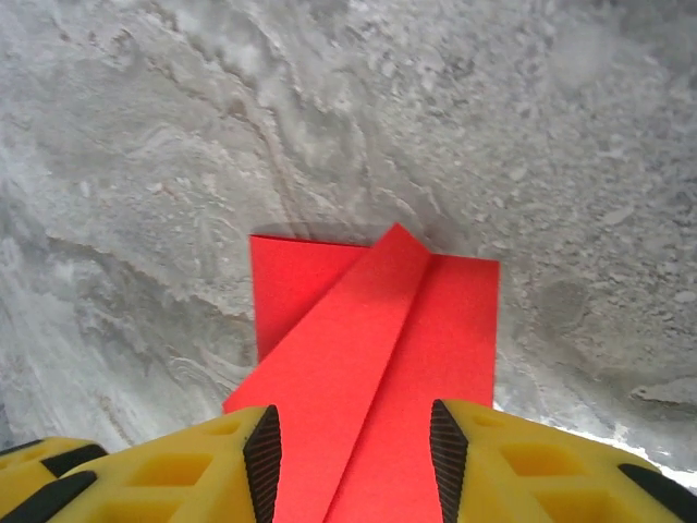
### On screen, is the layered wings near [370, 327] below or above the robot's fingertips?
above

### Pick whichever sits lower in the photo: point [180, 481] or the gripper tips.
point [180, 481]

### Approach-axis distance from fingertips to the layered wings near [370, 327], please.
approximately 40 mm

